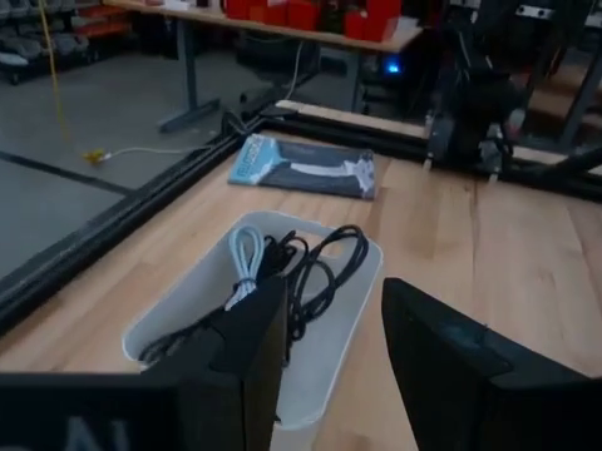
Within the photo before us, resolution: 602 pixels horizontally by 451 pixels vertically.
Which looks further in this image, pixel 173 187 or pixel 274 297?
pixel 173 187

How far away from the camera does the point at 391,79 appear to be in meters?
3.051

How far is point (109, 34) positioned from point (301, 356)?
4505mm

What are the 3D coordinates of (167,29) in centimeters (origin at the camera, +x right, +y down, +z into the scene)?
(-129.4, -190.3, 393.7)

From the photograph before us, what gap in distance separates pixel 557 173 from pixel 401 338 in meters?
0.698

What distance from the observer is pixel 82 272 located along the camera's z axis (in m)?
0.418

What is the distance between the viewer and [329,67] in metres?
3.516

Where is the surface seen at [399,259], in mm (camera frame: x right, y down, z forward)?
(116, 41, 477)

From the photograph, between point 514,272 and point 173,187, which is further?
point 173,187

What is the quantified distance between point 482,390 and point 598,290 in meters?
0.511

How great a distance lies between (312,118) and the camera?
31.55 inches

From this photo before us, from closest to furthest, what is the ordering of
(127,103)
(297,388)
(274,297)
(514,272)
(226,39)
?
(274,297) < (297,388) < (514,272) < (127,103) < (226,39)

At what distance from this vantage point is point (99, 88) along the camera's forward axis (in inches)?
135.51

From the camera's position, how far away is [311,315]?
309 millimetres

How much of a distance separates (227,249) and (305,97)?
2899mm

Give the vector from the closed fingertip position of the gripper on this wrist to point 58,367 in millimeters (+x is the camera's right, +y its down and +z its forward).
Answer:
(-206, 94, 215)

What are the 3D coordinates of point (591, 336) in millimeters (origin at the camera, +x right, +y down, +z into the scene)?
(290, 111, 398)

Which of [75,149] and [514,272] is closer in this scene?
[514,272]

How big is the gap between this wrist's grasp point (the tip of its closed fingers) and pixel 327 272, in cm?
21.5

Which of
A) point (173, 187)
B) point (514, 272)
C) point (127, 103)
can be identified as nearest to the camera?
point (514, 272)

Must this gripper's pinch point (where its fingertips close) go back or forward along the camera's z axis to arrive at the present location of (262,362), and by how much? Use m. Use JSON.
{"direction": "back", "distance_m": 0.036}

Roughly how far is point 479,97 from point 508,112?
0.167ft

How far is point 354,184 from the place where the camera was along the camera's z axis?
2.001 ft

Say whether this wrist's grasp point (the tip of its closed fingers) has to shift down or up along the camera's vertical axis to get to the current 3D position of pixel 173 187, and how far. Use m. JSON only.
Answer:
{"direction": "up", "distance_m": 0.071}

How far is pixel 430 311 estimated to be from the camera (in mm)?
83

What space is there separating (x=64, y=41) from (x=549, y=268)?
4.250m

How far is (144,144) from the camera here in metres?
2.646
